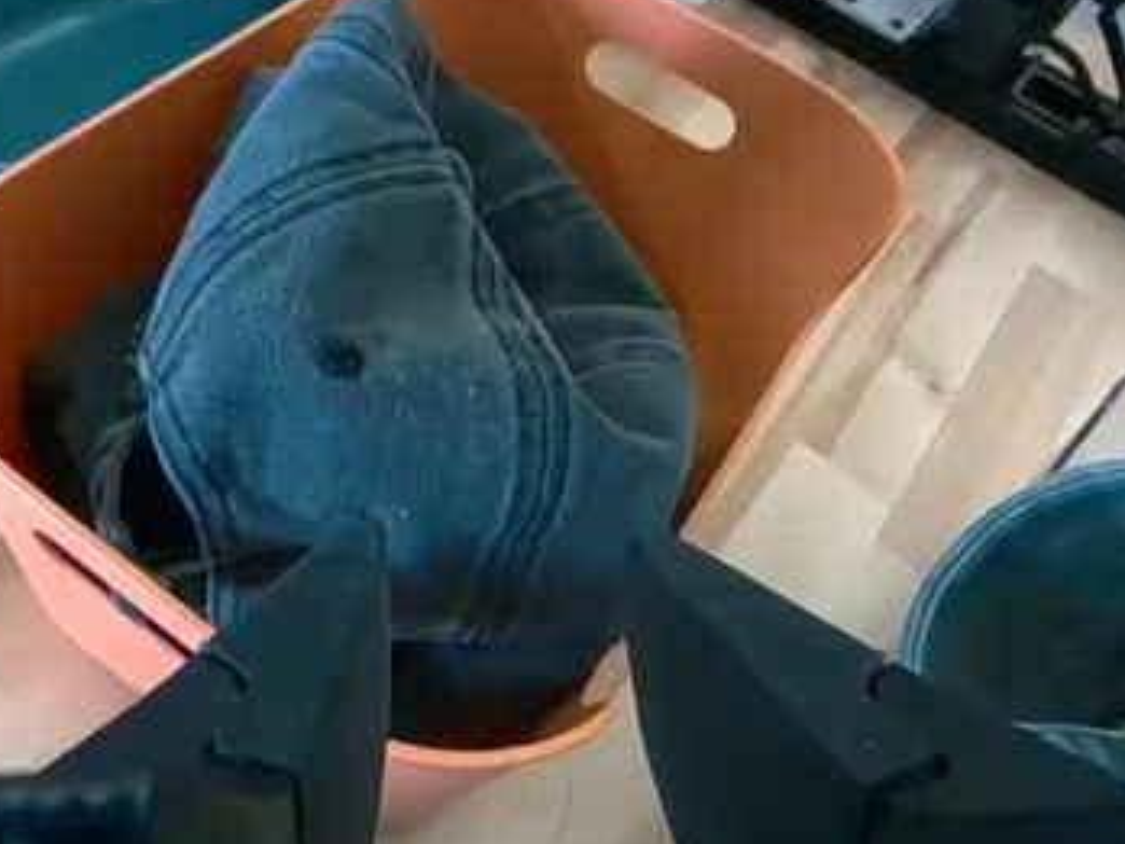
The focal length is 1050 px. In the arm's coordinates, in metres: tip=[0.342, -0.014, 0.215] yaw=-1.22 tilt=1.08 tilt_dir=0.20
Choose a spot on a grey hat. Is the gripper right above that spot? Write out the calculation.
Grey hat: pixel (418, 347)
Where the gripper would land: below the image
Gap right in the image ~ 0.005 m
Gap up in the image ~ 0.087 m
Image right, in the arm's axes = (cos(yaw), sin(yaw)) = (cos(-1.22), sin(-1.22)) = (0.344, -0.939)
Image up, in the arm's axes = (-sin(yaw), cos(yaw)) = (0.939, 0.344)
Move = gap right * image right + gap up * image up = 0.005 * (0.344, -0.939) + 0.087 * (0.939, 0.344) = (0.083, 0.025) m
New position = tip + move = (0.342, -0.014) + (0.083, 0.025) = (0.425, 0.011) m
Length of the move = sqrt(0.083**2 + 0.025**2) = 0.087 m
Lined up (within 0.02 m)? 0.087 >= 0.02, so no
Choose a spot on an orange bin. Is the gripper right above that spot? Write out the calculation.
Orange bin: pixel (806, 156)
Where the gripper would land: below the image
Gap right in the image ~ 0.155 m
Gap up in the image ~ 0.247 m
Image right, in the arm's axes = (cos(yaw), sin(yaw)) = (cos(-1.22), sin(-1.22)) = (0.344, -0.939)
Image up, in the arm's axes = (-sin(yaw), cos(yaw)) = (0.939, 0.344)
Move = gap right * image right + gap up * image up = 0.155 * (0.344, -0.939) + 0.247 * (0.939, 0.344) = (0.285, -0.061) m
New position = tip + move = (0.342, -0.014) + (0.285, -0.061) = (0.627, -0.075) m
Length of the move = sqrt(0.285**2 + (-0.061)**2) = 0.291 m
Lined up (within 0.02 m)? 0.291 >= 0.02, so no
